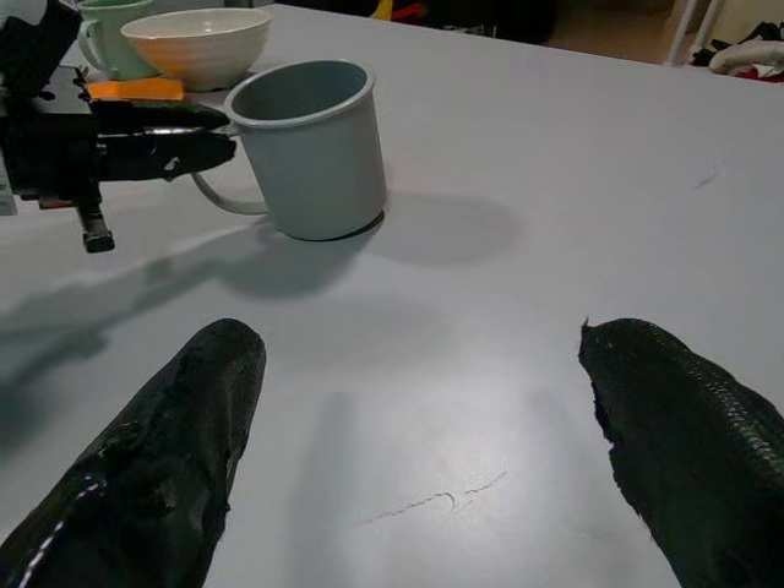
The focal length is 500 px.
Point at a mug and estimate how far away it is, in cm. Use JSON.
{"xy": [338, 184], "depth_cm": 28.6}
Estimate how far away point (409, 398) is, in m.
0.213
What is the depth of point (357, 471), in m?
0.188
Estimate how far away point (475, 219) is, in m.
0.315
